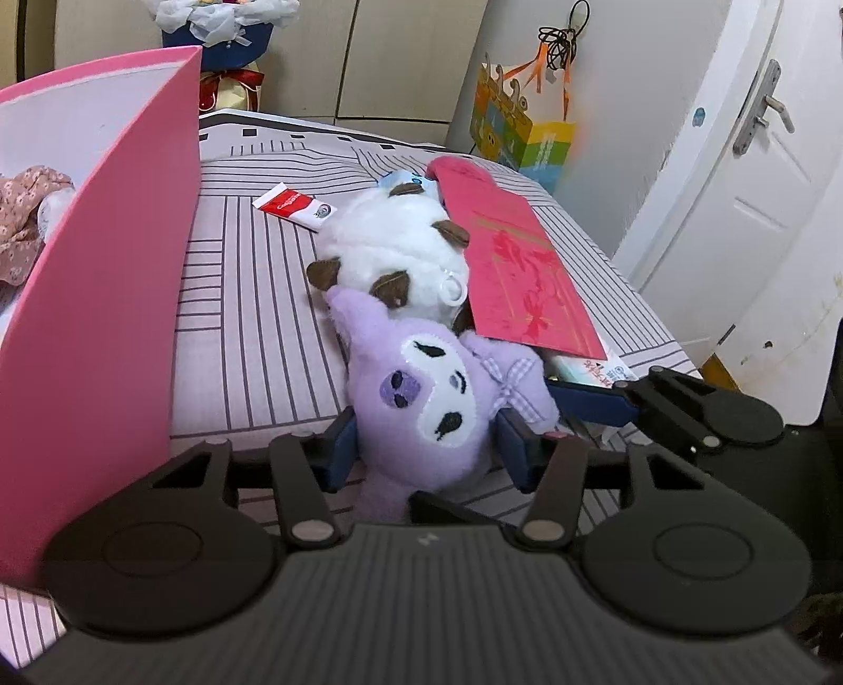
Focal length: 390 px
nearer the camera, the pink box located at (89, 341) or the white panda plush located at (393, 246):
The pink box.
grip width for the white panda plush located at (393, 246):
0.076m.
